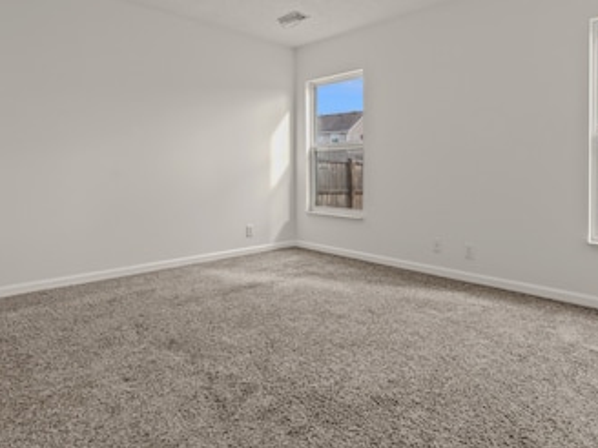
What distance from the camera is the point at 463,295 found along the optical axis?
354 cm

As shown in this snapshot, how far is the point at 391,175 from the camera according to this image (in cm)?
456

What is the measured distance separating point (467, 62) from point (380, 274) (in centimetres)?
208

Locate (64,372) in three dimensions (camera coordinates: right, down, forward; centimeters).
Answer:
(-112, 69, 242)

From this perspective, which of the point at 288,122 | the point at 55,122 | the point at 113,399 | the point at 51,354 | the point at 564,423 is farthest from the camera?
the point at 288,122

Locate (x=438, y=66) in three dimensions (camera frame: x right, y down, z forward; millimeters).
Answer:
(1315, -1489, 3985)

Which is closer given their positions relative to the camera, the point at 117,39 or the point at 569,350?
the point at 569,350

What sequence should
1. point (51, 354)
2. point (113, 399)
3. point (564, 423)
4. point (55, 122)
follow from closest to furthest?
point (564, 423), point (113, 399), point (51, 354), point (55, 122)

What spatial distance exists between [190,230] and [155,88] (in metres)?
1.45

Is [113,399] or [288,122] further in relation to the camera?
[288,122]

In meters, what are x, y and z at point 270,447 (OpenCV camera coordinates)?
(-0.09, 0.77, 1.74)

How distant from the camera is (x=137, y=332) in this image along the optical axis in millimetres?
2950

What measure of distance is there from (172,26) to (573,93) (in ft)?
12.0

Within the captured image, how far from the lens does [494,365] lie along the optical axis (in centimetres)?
233

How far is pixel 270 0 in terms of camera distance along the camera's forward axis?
3.96 m

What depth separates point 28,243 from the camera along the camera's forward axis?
12.6 ft

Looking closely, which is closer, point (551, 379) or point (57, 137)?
point (551, 379)

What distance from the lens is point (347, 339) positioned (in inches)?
107

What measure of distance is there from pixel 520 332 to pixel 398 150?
7.30 ft

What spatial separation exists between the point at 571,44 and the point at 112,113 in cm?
386

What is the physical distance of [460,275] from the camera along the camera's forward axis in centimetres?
402

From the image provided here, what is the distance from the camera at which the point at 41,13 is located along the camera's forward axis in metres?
3.67

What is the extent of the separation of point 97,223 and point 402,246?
283 cm
